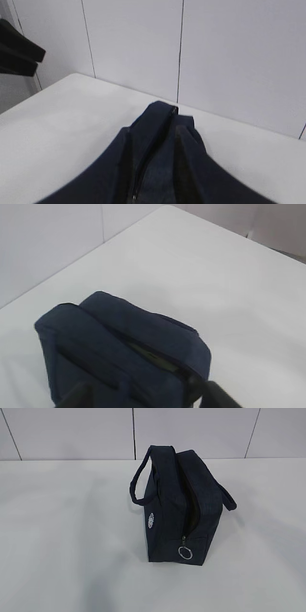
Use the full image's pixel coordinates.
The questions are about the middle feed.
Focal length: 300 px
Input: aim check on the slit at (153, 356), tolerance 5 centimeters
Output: No
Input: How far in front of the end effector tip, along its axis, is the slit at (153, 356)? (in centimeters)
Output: Approx. 23.2 centimeters
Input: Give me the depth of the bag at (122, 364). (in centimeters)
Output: Approx. 34.9 centimeters
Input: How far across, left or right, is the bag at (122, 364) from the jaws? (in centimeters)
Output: Left by 2.5 centimeters
